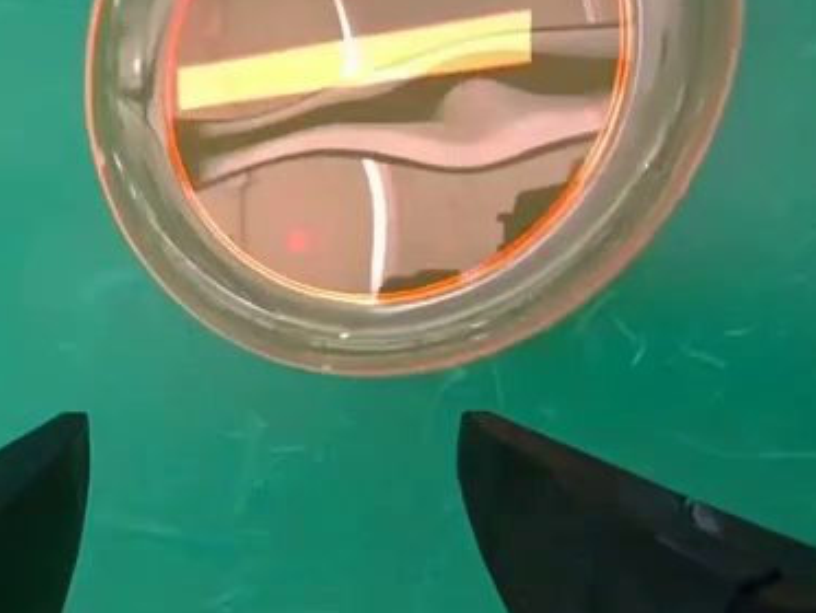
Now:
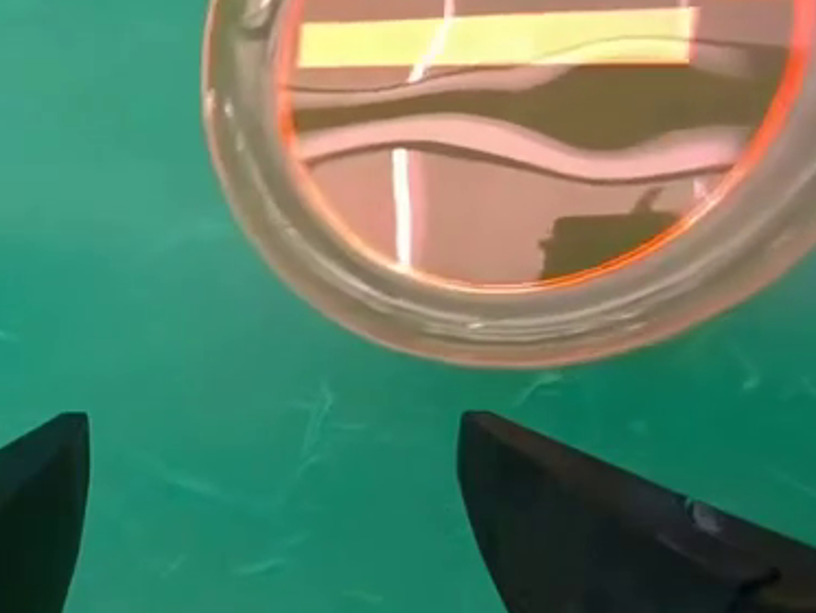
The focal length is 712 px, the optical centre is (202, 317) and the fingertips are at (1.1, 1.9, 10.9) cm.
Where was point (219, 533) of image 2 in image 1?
[178, 571]
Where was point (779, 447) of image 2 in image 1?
[676, 411]
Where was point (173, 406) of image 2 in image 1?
[113, 452]
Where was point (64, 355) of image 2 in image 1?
[1, 417]
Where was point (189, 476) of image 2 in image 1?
[140, 519]
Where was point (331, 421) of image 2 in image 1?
[266, 446]
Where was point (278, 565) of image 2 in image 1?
[238, 595]
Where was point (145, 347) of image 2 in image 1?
[75, 397]
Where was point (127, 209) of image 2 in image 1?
[38, 267]
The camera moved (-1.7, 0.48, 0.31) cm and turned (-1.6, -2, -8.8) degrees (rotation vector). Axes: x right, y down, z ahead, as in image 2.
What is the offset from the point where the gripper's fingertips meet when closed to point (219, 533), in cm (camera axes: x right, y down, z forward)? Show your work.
In image 1: (178, 571)
Lens distortion: small
Without the rotation = (178, 571) rotated by (1.6, 2, 8.8) degrees = (166, 544)
Disparity in x = 166 - 219 = -53 px
Pixels from centre = 166 - 202 = -36 px
Depth = (focal length * move right - pixels from centre * move ahead) / disparity = (712 * (-1.7) - (-36) * 0.31) / (-53) = (-1210.4 - (-11.16)) / (-53) = -1199.24 / (-53) = 22.6 cm
Right of the camera = (x - centre x) * depth / focal length = (219 - 202) * 22.6 / 712 = 0.5 cm
Down from the camera = (y - centre y) * depth / focal length = (533 - 317) * 22.6 / 712 = 6.9 cm
From the fingertips = (right, down, depth) - fingertips = (0.5, 6.9, 22.6) - (1.1, 1.9, 10.9) = (-0.6, 5.0, 11.7) cm
Between the fingers? no
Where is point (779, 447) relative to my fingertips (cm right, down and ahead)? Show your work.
In image 1: (676, 411)
Lens distortion: small
Without the rotation = (676, 411) rotated by (1.6, 2, 8.8) degrees = (691, 467)
Disparity in x = 691 - 779 = -88 px
Pixels from centre = 691 - 202 = 489 px
Depth = (focal length * move right - pixels from centre * move ahead) / disparity = (712 * (-1.7) - 489 * 0.31) / (-88) = (-1210.4 - 151.59) / (-88) = -1361.99 / (-88) = 15.5 cm
Right of the camera ~ 12.7 cm
Down from the camera ~ 2.9 cm
From the fingertips = (right, down, depth) - fingertips = (12.7, 2.9, 15.5) - (1.1, 1.9, 10.9) = (11.6, 1.0, 4.6) cm
Between the fingers? no
